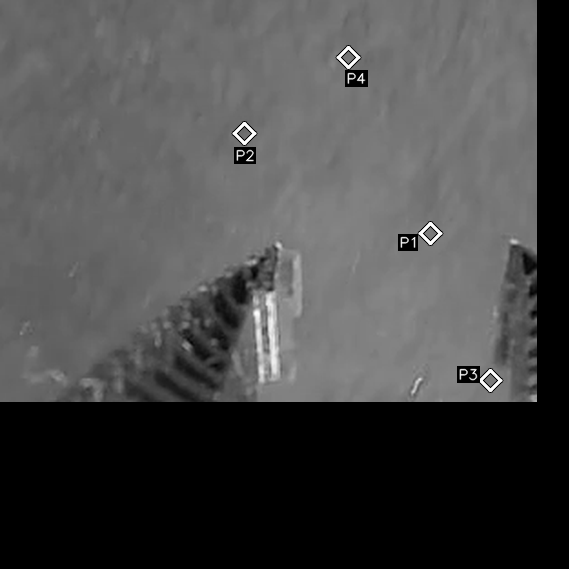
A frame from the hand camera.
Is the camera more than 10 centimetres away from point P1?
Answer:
Yes.
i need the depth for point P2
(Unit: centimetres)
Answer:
19.2
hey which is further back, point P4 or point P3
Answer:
point P3
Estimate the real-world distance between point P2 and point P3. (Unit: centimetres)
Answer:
9.8
